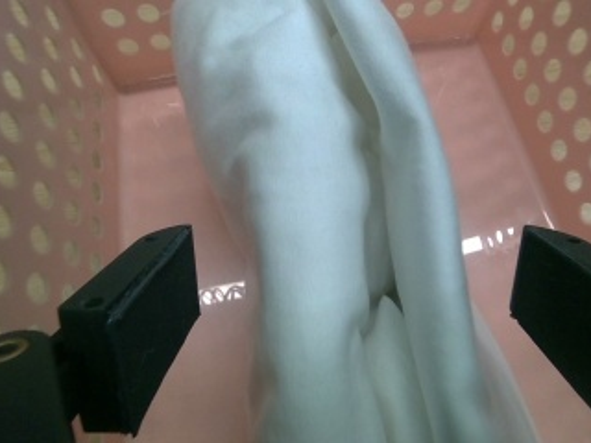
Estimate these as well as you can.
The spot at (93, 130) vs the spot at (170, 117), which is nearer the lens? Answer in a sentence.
Comparing how far the spot at (93, 130) and the spot at (170, 117) are from the camera, the nearer is the spot at (93, 130).
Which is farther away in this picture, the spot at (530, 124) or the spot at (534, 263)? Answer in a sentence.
Between the spot at (530, 124) and the spot at (534, 263), the object deeper in the scene is the spot at (530, 124).
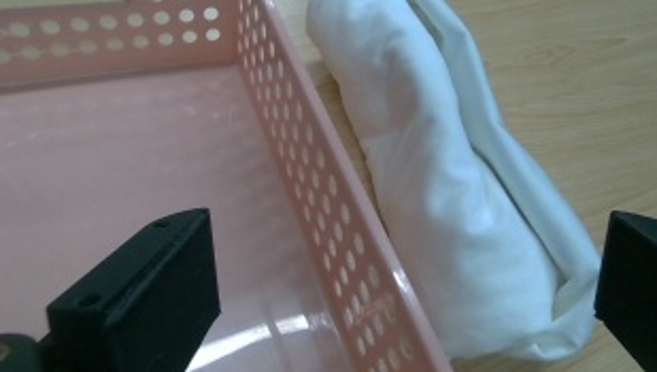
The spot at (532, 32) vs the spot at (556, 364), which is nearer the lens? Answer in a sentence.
Comparing how far the spot at (532, 32) and the spot at (556, 364) are from the camera, the nearer is the spot at (556, 364).
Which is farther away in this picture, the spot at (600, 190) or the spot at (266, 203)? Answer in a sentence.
Between the spot at (600, 190) and the spot at (266, 203), the object deeper in the scene is the spot at (600, 190).
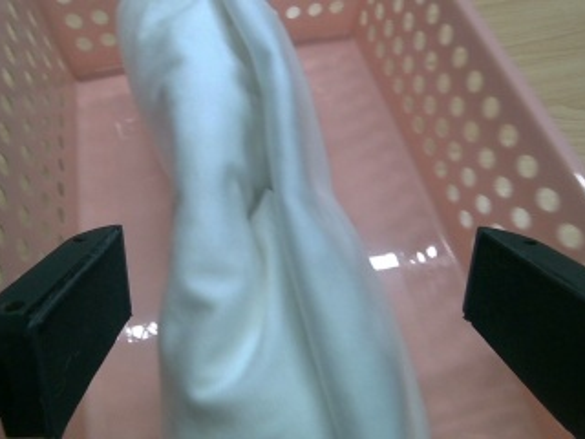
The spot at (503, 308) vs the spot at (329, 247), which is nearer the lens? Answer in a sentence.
Comparing how far the spot at (503, 308) and the spot at (329, 247) are from the camera, the nearer is the spot at (503, 308).
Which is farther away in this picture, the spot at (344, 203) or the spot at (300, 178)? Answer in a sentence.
Between the spot at (344, 203) and the spot at (300, 178), the object deeper in the scene is the spot at (344, 203).
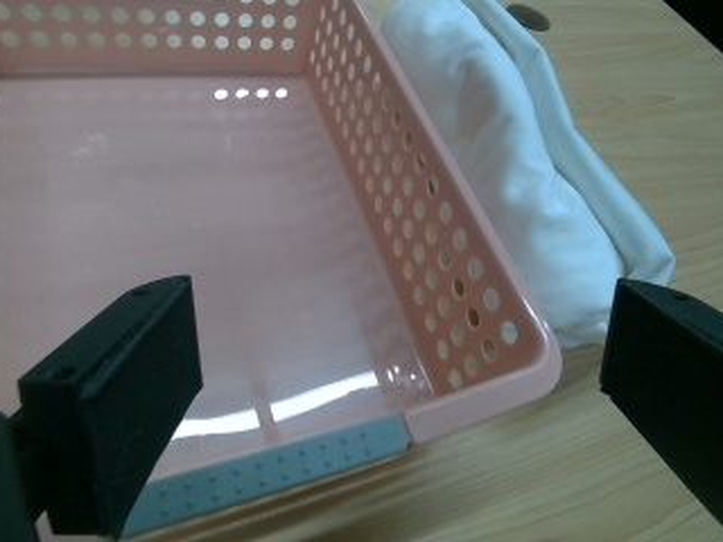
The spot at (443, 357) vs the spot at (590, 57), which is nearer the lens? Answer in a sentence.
Comparing how far the spot at (443, 357) and the spot at (590, 57) are from the camera, the nearer is the spot at (443, 357).
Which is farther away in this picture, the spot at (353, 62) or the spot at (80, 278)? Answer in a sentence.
Between the spot at (353, 62) and the spot at (80, 278), the object deeper in the scene is the spot at (353, 62).
